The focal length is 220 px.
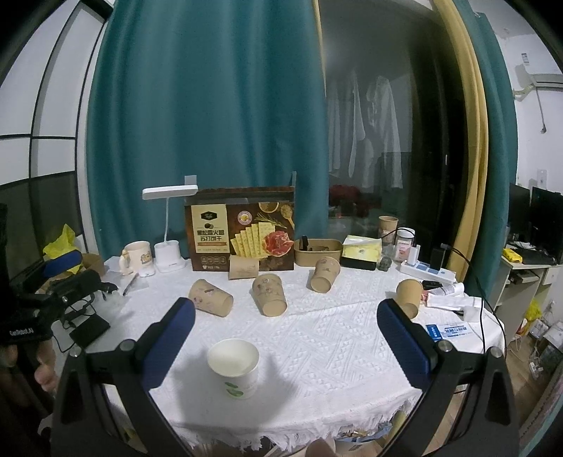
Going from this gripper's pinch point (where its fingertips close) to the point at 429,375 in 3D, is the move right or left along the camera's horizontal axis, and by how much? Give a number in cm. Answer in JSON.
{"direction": "right", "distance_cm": 5.1}

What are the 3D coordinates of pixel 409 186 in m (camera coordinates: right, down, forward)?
(0.793, -0.320, 1.190)

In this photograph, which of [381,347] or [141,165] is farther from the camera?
[141,165]

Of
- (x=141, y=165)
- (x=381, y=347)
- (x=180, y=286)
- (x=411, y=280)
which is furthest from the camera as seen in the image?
(x=141, y=165)

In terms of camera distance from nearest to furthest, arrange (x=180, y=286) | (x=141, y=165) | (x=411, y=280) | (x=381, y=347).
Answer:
1. (x=381, y=347)
2. (x=411, y=280)
3. (x=180, y=286)
4. (x=141, y=165)

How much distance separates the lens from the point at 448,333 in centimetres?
33.1

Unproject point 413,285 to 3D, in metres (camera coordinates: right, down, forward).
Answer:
(0.298, 0.114, 0.426)

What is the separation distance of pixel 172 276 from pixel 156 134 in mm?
484

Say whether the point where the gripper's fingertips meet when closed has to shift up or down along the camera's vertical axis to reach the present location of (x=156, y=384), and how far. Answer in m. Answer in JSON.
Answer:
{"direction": "down", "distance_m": 0.021}

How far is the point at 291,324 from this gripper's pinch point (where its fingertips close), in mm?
338

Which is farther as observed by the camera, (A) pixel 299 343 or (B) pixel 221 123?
(B) pixel 221 123

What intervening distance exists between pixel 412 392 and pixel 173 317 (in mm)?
373

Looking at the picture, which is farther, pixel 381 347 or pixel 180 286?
pixel 180 286

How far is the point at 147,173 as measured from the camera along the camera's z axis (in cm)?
62.6

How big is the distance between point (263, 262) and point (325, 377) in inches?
16.36

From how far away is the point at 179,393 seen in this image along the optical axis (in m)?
0.242

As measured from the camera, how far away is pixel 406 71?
36.75 inches

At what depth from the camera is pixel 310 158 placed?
2.120 feet

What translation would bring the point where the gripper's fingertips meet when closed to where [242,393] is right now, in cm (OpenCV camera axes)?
(-6.2, 18.9, 11.5)

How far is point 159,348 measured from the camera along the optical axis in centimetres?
6.6

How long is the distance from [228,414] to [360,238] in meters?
0.610

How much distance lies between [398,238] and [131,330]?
818 millimetres

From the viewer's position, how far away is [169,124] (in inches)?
23.04

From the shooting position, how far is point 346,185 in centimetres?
120.0

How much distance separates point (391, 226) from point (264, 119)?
57.3cm

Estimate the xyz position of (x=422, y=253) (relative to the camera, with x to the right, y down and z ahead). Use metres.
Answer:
(0.829, 0.108, 1.114)

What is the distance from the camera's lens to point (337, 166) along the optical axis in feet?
3.761
